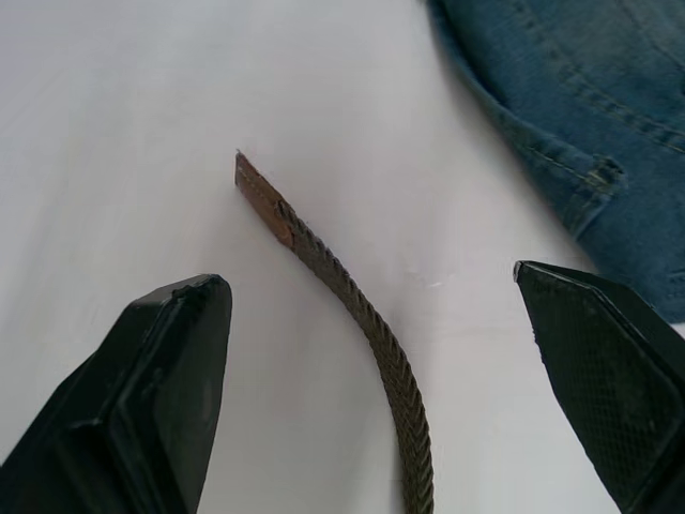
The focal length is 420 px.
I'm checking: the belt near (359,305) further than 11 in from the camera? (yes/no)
No
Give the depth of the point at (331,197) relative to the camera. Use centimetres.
17.9 cm
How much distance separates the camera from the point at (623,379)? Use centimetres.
6.4 cm
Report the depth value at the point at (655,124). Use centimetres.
18.6 cm
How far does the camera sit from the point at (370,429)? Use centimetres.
15.3 cm
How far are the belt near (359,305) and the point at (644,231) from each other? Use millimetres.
126 mm
